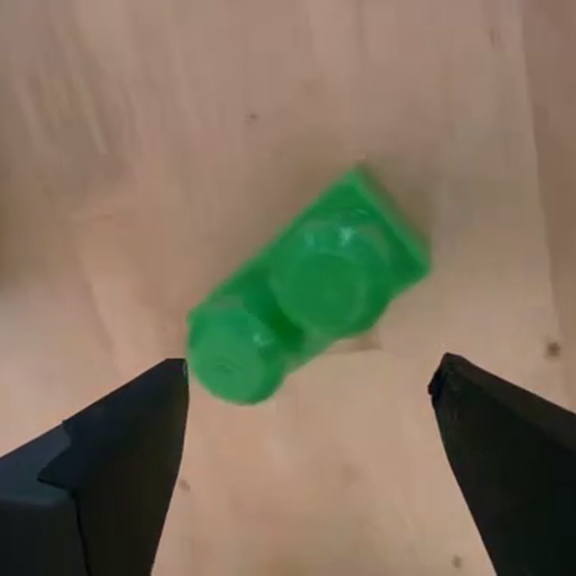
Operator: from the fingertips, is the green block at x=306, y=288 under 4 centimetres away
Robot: Yes
